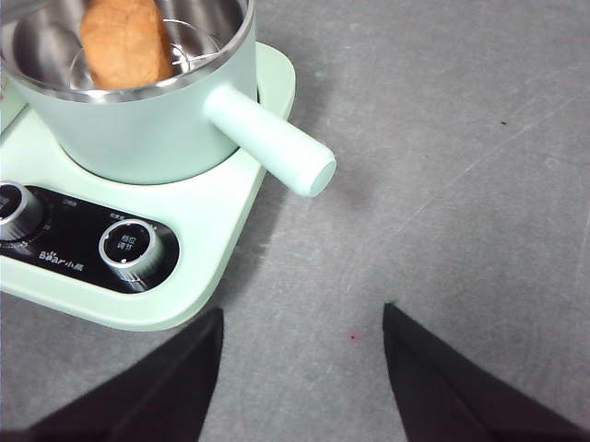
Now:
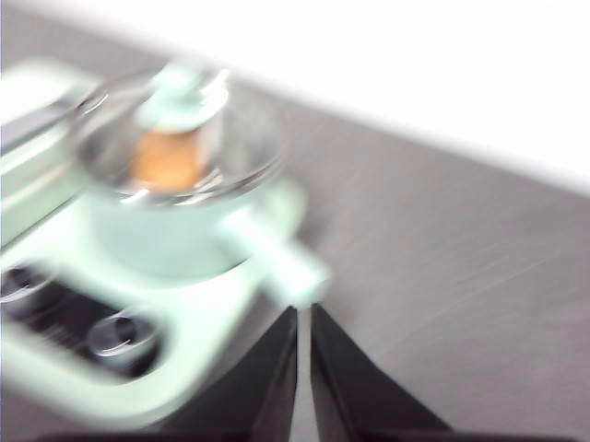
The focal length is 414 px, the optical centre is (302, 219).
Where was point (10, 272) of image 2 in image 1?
out of view
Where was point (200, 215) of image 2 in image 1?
[175, 101]
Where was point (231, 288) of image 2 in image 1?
[231, 180]
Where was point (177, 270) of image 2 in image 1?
[167, 169]
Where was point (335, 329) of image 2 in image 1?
on the gripper
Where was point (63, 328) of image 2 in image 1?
[60, 247]
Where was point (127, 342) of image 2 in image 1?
[129, 252]
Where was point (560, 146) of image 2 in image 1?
out of view
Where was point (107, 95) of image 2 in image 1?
out of view
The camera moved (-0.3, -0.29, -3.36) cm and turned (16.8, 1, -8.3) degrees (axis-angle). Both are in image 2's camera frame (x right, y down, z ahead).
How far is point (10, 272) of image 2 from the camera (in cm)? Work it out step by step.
In image 1: out of view, so can't triangulate
Estimated depth ≈ 28.8 cm
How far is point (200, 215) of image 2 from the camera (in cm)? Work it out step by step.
In image 1: (175, 101)
Lens distortion: small
Corrected for the turn = (175, 101) rotated by (-16.8, -1, 8.3) degrees = (182, 208)
Disparity in x = 182 - 200 = -18 px
Pixels from centre = 182 - 302 = -120 px
Depth = (focal length · move right - pixels from centre · move ahead) / disparity = (414 · (-0.3) - (-120) · (-3.36)) / (-18) = (-124.2 - 403.2) / (-18) = -527.4 / (-18) = 29.3 cm
